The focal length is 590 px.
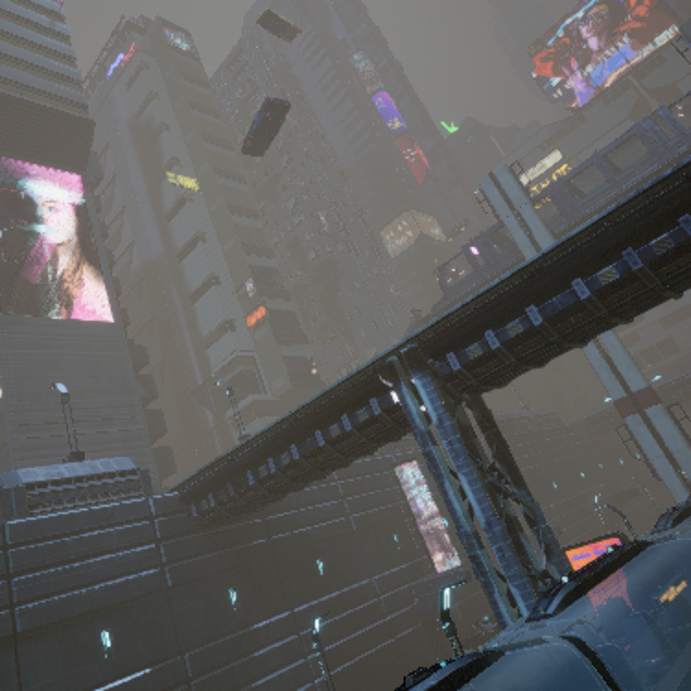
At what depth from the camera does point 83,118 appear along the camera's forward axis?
4493 cm

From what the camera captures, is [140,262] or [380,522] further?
[140,262]

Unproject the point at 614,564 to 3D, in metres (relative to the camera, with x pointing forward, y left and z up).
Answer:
(14.08, -5.59, -4.60)

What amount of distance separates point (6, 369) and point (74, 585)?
18.3 metres

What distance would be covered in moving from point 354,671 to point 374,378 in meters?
16.5

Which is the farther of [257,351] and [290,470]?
[257,351]

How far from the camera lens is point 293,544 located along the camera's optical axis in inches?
1162

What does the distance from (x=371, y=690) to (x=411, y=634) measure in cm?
415

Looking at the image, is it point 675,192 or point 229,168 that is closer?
point 675,192

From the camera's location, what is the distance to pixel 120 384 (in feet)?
130

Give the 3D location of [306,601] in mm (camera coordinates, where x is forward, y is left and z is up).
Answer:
(29037, 2067, -11938)

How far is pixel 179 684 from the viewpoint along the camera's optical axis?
22.5 meters

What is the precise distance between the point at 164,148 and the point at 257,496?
6080cm

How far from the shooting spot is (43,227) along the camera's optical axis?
54798 mm

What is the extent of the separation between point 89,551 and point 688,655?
1864cm

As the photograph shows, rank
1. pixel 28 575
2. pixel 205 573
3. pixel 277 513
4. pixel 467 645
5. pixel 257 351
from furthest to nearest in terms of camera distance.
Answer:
pixel 257 351
pixel 467 645
pixel 277 513
pixel 205 573
pixel 28 575

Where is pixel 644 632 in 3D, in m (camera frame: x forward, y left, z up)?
(12.46, -5.41, -5.27)

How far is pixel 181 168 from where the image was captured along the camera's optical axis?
233 feet

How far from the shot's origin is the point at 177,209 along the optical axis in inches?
2762

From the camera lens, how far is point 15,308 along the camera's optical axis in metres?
57.2

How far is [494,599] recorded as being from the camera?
17306mm

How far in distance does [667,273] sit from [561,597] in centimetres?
812

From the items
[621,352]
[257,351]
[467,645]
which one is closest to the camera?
[467,645]
